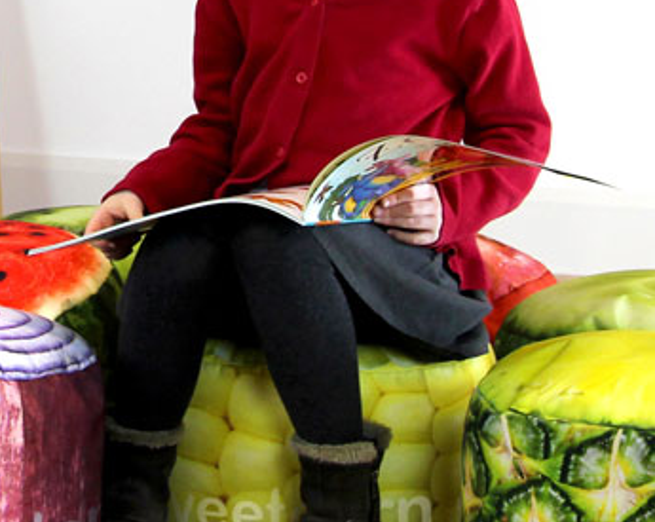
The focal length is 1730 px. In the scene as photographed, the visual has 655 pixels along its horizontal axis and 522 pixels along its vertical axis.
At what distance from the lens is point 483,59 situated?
1587mm

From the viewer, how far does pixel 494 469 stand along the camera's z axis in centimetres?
137

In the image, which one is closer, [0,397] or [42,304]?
[0,397]

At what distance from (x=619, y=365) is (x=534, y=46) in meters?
1.91

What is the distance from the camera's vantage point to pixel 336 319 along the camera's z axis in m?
1.45

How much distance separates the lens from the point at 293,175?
5.18 feet

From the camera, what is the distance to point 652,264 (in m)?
3.25

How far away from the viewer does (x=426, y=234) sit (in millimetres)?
1518

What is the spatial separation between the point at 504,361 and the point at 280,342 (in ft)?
0.63

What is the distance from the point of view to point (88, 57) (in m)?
3.48

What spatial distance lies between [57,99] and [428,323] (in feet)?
6.95

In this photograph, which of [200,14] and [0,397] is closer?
[0,397]

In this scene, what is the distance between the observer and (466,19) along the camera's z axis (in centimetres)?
159

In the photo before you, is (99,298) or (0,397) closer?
(0,397)

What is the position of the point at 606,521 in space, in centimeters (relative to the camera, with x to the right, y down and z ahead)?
(21, 19, 131)

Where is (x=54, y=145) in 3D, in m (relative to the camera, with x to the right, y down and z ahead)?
(-0.56, -0.24, 3.54)

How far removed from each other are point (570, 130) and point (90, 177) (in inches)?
38.6

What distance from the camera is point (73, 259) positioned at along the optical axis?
1.73 meters

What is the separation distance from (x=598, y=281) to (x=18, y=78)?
2020 millimetres

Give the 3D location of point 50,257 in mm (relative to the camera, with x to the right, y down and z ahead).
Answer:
(-276, -4, 1710)

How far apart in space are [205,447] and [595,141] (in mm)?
1815
